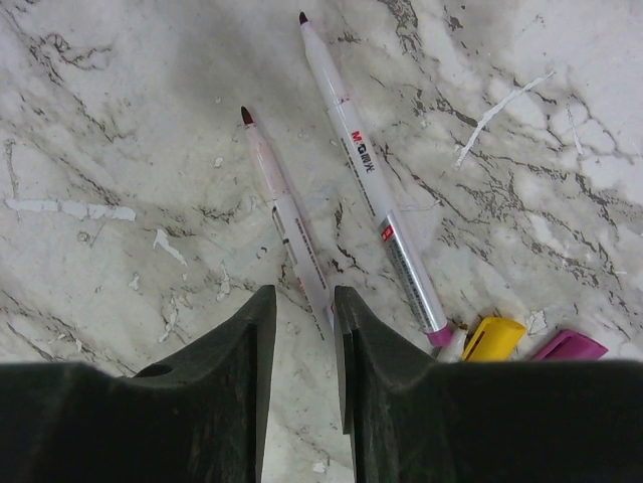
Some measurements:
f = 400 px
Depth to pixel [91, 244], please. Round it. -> about 18 cm
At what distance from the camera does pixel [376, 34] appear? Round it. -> about 14 cm
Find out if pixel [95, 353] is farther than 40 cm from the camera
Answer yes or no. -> no
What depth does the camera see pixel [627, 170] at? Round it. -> about 14 cm
